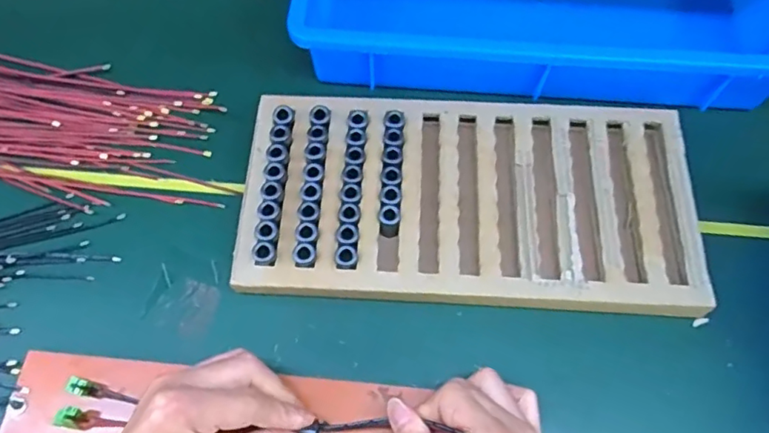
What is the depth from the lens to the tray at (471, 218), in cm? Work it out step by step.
Edge pixels: (245, 188), (698, 215)
Actual span across the view ≈ 37.5 cm
Span in the image = sqrt((698 - 245)^2 + (215 - 188)^2) = 454 px
Focal length ≈ 560 px
Distance from the camera = focal length * actual span / span in the image = 560 * 37.5 / 454 = 46.3 cm
